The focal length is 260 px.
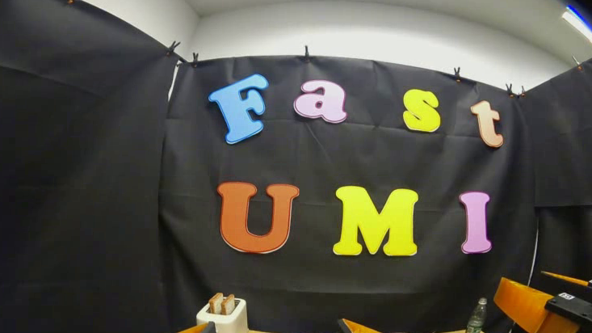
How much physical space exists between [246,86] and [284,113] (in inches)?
8.53

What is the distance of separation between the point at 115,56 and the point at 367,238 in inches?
48.13

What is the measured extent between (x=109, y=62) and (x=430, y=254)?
1.445 metres

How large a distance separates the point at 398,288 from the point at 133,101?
1.281m

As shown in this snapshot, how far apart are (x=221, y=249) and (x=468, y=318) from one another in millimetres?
1041

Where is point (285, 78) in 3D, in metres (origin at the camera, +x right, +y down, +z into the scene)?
(-0.040, -0.429, 1.046)

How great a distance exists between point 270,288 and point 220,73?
3.360 ft

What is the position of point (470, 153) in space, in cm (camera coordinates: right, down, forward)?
(72.5, -9.9, 90.7)

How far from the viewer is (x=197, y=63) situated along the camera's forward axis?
1.066 meters

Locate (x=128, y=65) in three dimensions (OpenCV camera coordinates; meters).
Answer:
(-0.616, -0.483, 0.770)

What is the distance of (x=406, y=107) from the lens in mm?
998

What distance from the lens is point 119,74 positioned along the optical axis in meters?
0.734

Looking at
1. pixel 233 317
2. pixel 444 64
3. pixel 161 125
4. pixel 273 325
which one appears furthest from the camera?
pixel 444 64

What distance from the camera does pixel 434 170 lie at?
928 millimetres

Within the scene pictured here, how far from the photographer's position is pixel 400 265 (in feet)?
2.767

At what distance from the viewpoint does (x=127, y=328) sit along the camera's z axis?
23.32 inches

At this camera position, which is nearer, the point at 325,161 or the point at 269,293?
the point at 269,293

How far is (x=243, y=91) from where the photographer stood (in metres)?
1.037

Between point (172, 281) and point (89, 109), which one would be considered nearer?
point (89, 109)

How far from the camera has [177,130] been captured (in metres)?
0.973

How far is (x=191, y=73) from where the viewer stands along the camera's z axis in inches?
41.55

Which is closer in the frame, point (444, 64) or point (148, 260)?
point (148, 260)

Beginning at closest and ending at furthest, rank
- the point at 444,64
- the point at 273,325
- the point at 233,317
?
the point at 233,317 → the point at 273,325 → the point at 444,64
